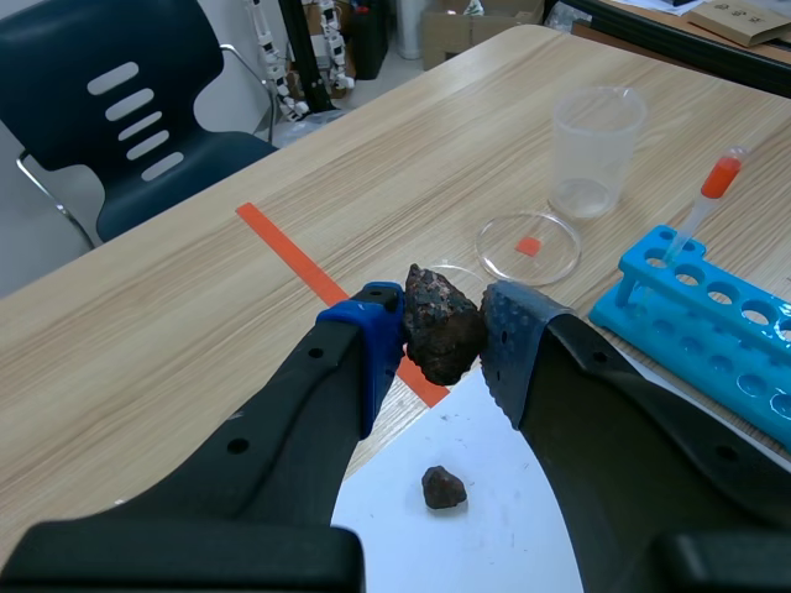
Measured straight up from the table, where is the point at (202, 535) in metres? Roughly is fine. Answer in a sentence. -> Relative to the table, the height of the point at (202, 535) is 0.27 m.
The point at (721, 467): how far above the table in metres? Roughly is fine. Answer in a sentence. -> Measured up from the table, the point at (721, 467) is at 0.25 m.
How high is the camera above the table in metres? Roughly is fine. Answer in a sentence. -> The camera is 0.32 m above the table.
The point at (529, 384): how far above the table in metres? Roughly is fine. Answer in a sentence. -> Measured up from the table, the point at (529, 384) is at 0.21 m.
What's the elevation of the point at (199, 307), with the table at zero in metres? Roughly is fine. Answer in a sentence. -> Measured up from the table, the point at (199, 307) is at 0.00 m.
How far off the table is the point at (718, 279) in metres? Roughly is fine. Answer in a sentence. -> Measured up from the table, the point at (718, 279) is at 0.07 m.
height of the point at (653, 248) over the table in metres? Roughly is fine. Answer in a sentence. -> Measured up from the table, the point at (653, 248) is at 0.07 m.
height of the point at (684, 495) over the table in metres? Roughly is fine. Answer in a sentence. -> The point at (684, 495) is 0.25 m above the table.
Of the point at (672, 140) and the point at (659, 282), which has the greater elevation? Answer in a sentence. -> Of the point at (672, 140) and the point at (659, 282), the point at (659, 282) is higher.
